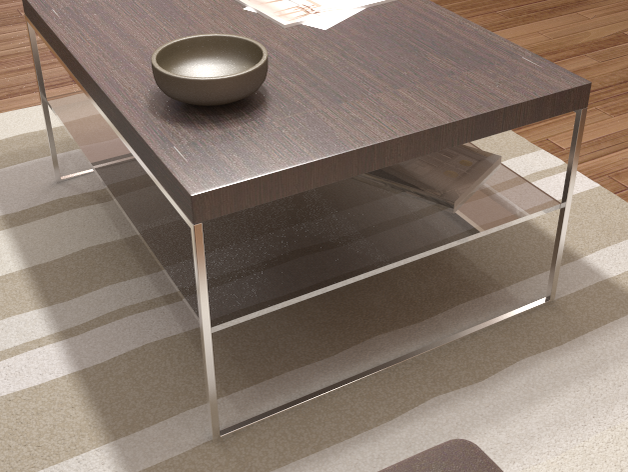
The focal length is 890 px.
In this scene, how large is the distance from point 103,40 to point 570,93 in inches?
39.4

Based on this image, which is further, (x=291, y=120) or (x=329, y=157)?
(x=291, y=120)

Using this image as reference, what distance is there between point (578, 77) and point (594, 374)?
2.02 feet

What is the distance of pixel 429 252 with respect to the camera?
177 cm

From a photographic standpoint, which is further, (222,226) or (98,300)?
(98,300)

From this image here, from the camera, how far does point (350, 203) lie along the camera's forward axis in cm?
191

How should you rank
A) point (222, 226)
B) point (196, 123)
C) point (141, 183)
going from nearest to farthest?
point (196, 123), point (222, 226), point (141, 183)

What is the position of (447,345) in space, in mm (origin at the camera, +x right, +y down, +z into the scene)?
(289, 235, 1930)

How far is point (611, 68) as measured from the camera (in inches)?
124

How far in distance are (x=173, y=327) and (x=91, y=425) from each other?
31 centimetres

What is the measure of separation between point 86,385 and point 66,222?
63cm

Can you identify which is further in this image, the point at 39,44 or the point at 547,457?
the point at 39,44

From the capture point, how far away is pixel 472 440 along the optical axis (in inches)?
67.4

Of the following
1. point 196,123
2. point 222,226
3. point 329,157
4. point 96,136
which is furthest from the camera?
point 96,136

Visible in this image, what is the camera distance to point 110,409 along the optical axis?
70.2 inches

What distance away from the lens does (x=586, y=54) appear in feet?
10.7

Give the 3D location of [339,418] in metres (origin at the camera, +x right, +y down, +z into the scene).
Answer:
(0.05, 0.36, 1.76)

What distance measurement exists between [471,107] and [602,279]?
0.70 m

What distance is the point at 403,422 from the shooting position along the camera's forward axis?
1748 millimetres

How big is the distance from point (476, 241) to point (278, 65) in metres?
0.75

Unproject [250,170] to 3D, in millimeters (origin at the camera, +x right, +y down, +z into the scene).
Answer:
(-106, -108, 1460)

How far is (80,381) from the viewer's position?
1852mm

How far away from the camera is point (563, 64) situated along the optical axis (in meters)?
3.18
